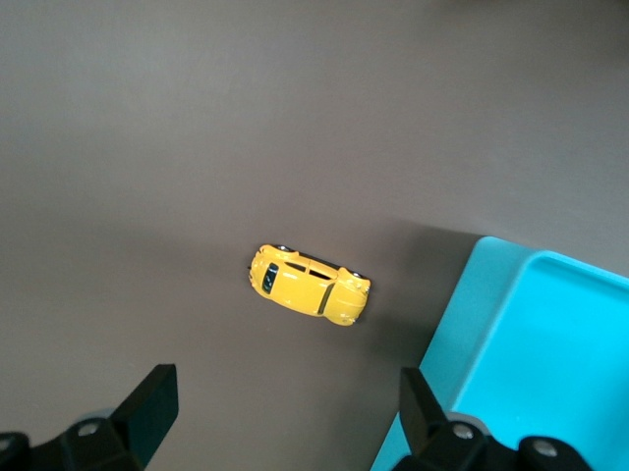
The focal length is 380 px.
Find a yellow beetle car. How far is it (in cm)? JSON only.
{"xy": [309, 285], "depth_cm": 32.0}
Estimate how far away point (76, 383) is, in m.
0.38
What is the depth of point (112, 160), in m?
0.34
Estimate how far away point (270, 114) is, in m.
0.33
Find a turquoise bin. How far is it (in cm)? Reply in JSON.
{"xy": [527, 355], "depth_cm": 35.4}
